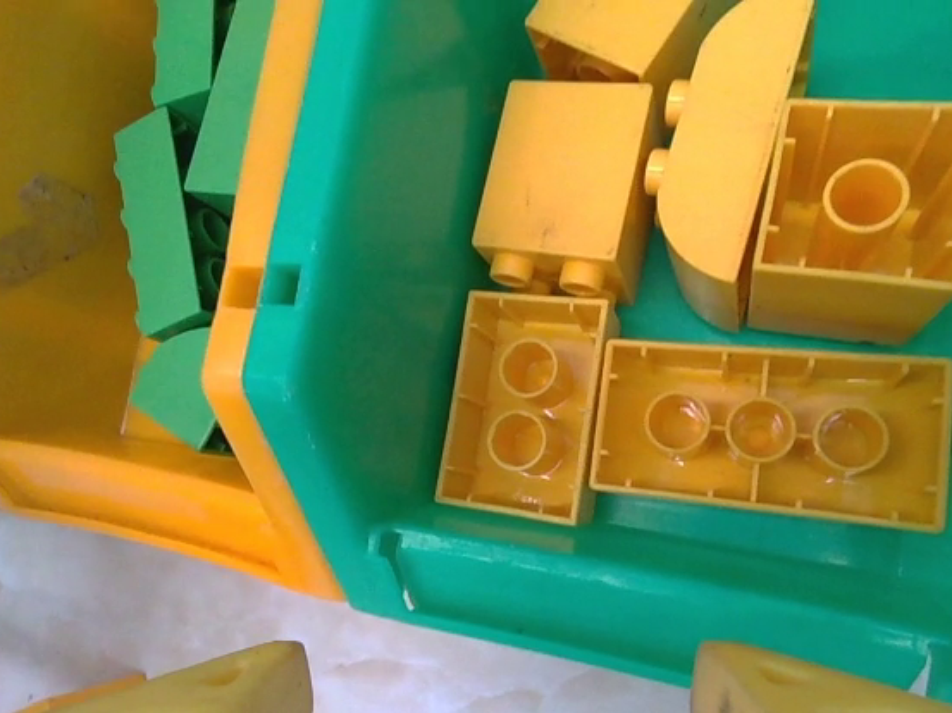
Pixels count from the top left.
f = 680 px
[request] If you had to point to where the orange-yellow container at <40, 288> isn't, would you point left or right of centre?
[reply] right
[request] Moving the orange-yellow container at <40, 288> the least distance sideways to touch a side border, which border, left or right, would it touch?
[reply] left
